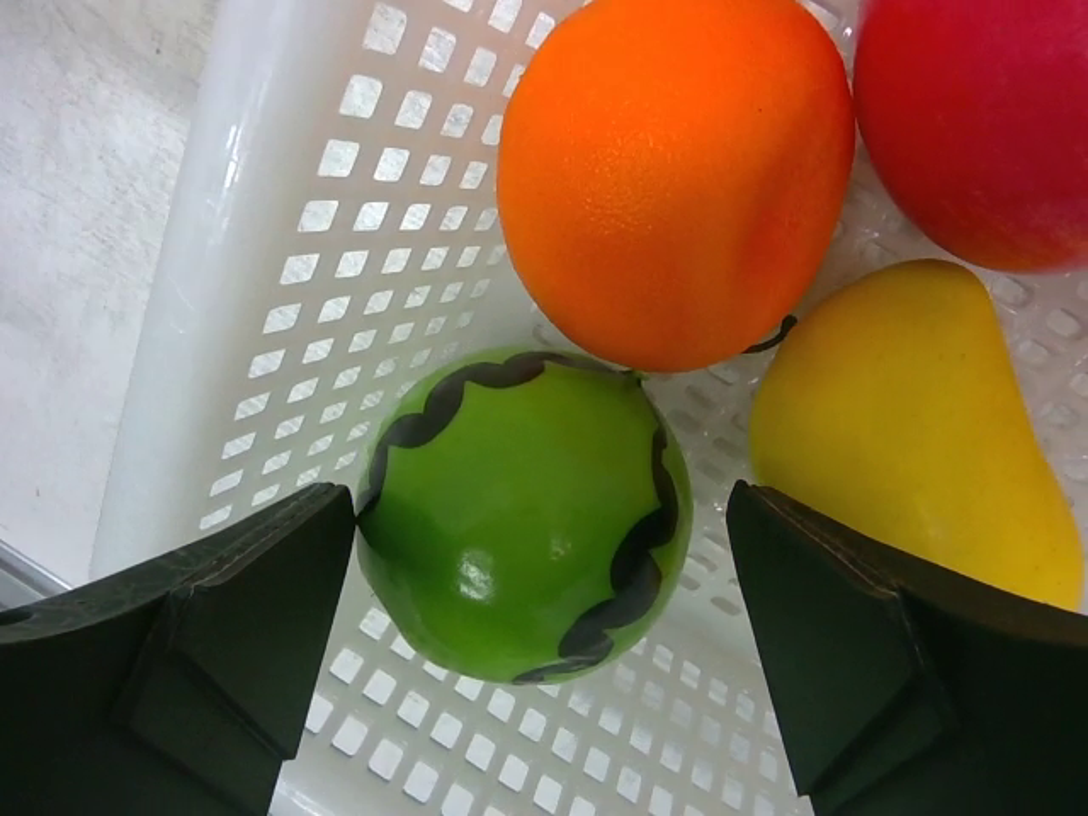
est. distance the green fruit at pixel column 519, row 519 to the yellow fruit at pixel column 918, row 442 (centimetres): 7.7
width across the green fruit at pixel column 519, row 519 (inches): 2.7
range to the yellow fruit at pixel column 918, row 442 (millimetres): 125
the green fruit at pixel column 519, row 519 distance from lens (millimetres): 122
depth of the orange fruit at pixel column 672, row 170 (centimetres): 10.9
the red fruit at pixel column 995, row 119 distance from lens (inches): 3.8
